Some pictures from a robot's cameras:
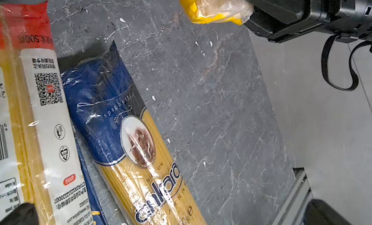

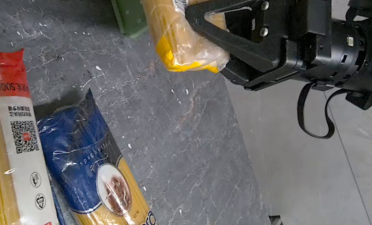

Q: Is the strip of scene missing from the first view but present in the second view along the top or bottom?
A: top
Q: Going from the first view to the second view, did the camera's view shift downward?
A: no
